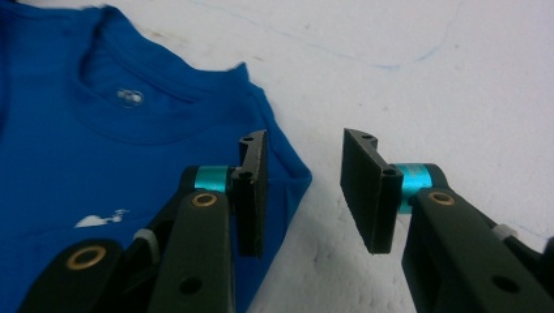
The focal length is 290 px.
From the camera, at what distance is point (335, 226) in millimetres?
120

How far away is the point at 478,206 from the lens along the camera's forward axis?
0.117 meters

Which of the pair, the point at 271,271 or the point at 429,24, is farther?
the point at 429,24

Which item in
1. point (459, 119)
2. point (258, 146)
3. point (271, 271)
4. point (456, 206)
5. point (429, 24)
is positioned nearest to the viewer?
point (456, 206)

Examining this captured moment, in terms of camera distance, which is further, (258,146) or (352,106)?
(352,106)

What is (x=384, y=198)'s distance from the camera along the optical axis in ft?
0.251

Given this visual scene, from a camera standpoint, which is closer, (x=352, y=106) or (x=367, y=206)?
(x=367, y=206)

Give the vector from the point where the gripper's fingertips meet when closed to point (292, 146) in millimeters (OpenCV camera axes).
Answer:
(-1, -11, 25)

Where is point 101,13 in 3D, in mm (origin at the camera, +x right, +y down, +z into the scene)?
(-120, -97, 192)

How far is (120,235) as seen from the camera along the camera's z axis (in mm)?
117

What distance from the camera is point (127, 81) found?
0.167 meters

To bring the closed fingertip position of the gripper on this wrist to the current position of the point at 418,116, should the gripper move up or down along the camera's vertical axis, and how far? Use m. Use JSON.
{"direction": "up", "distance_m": 0.026}

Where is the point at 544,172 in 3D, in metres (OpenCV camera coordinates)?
(0.115, 0.007, 0.121)

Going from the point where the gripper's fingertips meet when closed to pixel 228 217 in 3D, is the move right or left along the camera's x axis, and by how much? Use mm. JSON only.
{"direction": "left", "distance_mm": 20}

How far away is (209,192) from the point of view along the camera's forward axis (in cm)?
7.5

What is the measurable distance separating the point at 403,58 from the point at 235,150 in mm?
109

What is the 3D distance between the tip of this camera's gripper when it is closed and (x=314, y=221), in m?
0.024

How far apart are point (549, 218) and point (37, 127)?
0.824ft

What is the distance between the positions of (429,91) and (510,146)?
0.044 meters

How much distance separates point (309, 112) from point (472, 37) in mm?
106

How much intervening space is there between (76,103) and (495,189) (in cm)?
21.8

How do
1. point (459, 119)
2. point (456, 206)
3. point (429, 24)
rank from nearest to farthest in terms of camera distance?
1. point (456, 206)
2. point (459, 119)
3. point (429, 24)

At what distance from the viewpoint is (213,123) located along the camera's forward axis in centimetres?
14.1

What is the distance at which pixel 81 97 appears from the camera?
0.538 ft

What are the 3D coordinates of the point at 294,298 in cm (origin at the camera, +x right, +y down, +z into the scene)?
(0.7, 5.5, 10.8)

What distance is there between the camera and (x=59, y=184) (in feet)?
0.459

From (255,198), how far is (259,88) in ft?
0.296
